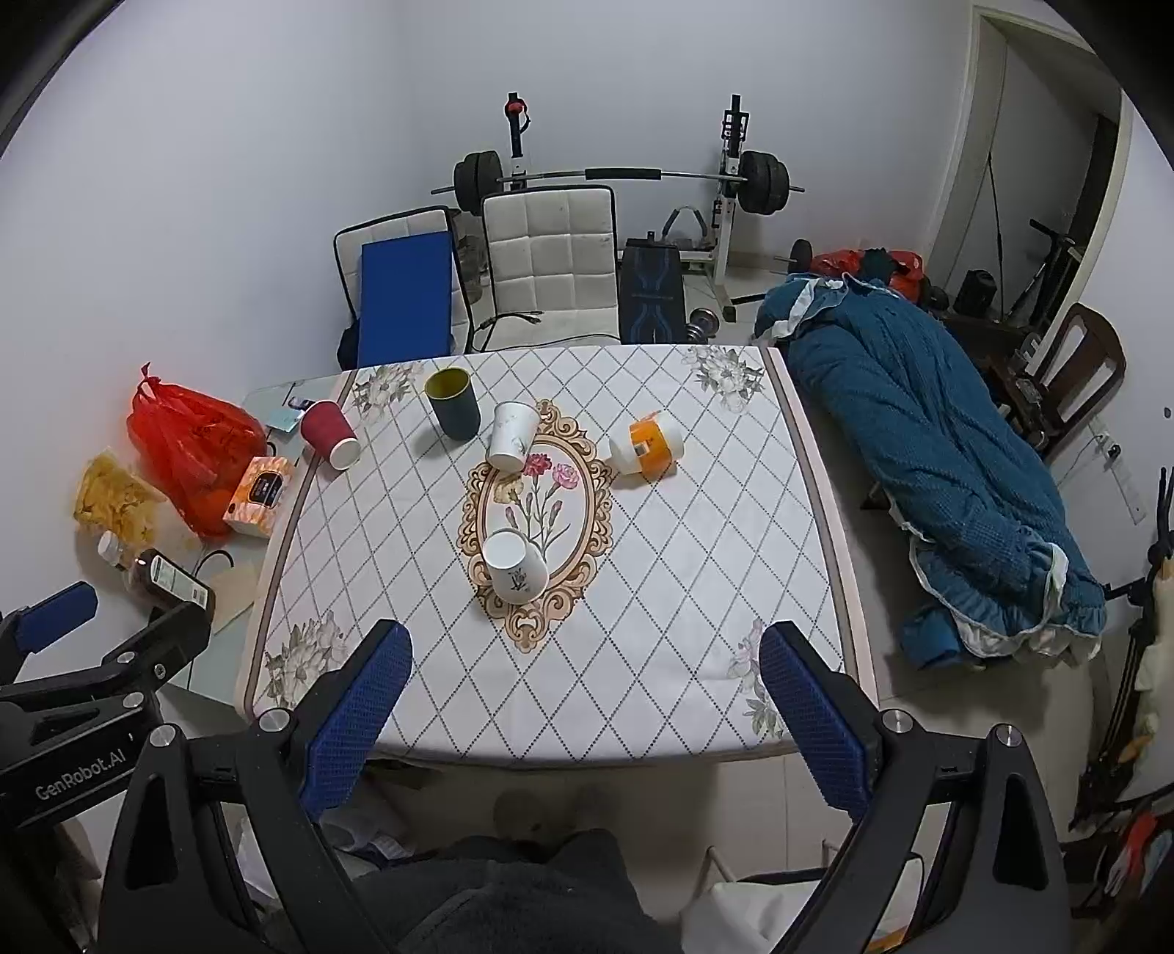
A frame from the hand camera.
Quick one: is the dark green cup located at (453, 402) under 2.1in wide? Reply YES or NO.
NO.
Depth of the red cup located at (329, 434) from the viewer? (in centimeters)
Its depth is about 66.6cm.
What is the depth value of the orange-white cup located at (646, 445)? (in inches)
Around 24.2in.
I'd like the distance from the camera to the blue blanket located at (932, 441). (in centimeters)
It's 106.5cm away.
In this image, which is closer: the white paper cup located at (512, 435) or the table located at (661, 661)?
The nearer one is the table.
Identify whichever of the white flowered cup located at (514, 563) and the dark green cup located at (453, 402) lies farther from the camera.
Looks like the dark green cup.
